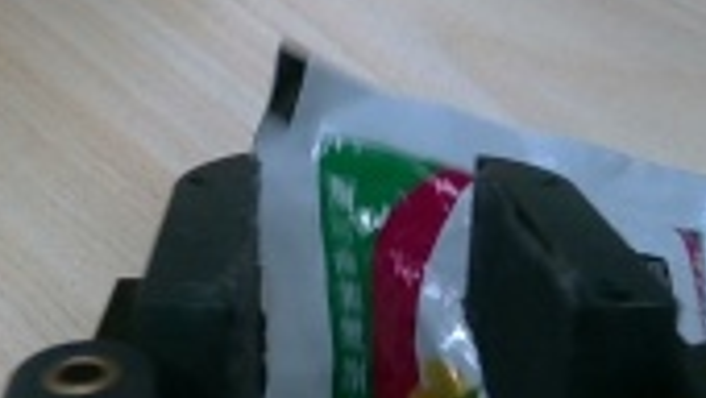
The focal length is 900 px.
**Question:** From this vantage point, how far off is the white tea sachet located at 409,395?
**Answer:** 9.8 cm

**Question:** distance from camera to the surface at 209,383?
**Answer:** 7.3 cm

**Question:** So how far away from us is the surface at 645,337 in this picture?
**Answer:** 7.4 cm

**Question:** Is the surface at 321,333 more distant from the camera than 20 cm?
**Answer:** no

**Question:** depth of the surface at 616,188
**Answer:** 13.8 cm

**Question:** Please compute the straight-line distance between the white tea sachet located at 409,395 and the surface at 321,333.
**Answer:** 1.2 cm

